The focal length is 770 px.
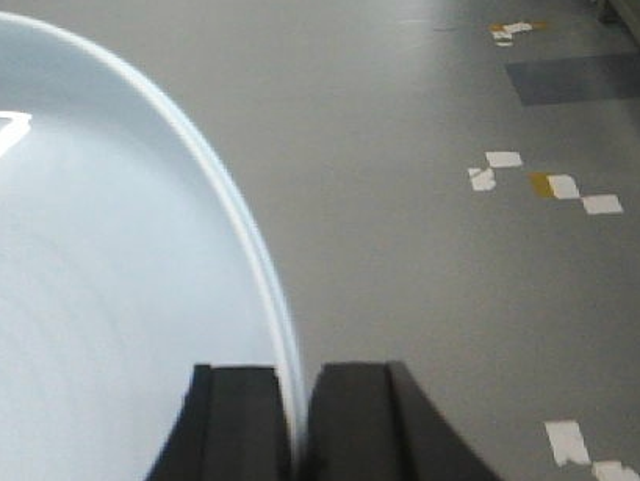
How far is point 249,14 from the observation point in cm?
216.8

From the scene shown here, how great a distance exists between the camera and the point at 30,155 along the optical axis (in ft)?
0.582

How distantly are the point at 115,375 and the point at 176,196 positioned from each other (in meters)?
0.040

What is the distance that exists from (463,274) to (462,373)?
0.218 m

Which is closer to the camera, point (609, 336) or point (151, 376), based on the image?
point (151, 376)

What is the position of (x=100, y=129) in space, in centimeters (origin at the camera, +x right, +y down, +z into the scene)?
(-4.8, -2.4, 16.8)

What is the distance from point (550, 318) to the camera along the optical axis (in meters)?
1.328

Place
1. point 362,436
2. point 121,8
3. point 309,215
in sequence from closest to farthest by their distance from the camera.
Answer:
point 362,436 < point 309,215 < point 121,8

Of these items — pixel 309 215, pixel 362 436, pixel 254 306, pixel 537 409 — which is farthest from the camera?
pixel 309 215

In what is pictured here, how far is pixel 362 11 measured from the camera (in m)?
2.138

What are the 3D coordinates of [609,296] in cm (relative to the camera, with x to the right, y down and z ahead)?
(49.5, 9.6, 135.6)

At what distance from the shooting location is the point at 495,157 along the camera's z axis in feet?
5.422

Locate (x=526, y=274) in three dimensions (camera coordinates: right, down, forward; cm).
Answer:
(36.8, 6.1, 140.2)

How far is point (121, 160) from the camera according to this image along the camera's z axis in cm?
16.7

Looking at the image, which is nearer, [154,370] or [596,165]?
[154,370]

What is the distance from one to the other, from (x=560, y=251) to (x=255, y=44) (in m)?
1.023

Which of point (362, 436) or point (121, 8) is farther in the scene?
point (121, 8)

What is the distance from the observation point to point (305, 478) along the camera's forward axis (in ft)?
0.321

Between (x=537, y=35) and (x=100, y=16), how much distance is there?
1220 millimetres

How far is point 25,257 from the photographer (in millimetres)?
175

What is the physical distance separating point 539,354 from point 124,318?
1.187 meters

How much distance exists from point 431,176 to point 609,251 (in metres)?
0.381

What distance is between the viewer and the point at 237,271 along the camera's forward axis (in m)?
0.150
